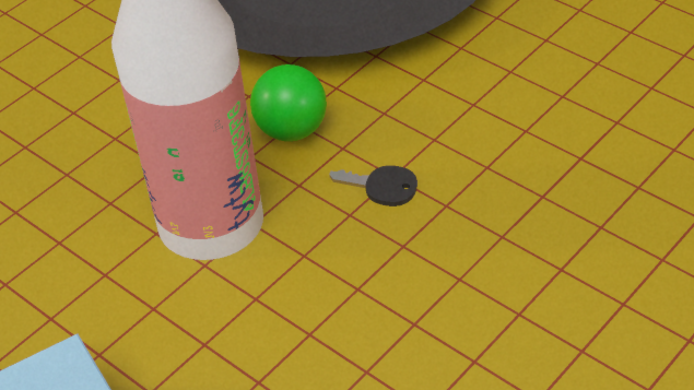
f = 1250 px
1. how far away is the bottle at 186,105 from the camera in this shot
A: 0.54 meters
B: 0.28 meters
A
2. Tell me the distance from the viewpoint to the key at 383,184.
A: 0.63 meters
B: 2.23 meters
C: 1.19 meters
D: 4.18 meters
A
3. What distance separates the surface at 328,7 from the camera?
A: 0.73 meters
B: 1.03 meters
A
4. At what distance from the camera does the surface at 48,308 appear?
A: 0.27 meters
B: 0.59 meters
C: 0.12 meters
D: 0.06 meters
B
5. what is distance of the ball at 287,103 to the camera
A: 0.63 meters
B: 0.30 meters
A
